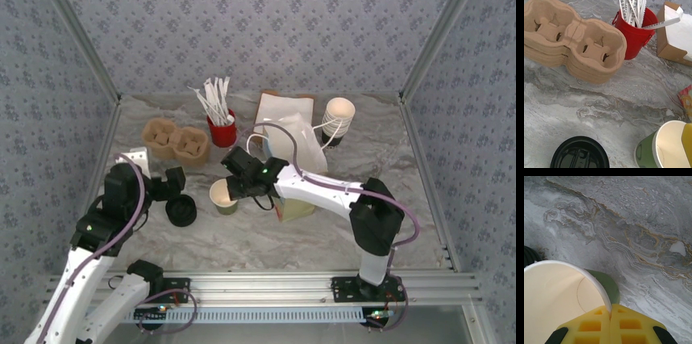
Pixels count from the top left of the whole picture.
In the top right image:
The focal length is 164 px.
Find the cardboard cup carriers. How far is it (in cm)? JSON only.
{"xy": [571, 40], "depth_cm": 30.4}
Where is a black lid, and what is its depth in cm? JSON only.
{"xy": [579, 154], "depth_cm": 26.9}
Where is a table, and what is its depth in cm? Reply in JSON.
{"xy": [525, 96], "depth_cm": 35.2}
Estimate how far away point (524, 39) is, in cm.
29.0
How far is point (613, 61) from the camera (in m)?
0.322
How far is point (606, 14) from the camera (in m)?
0.545
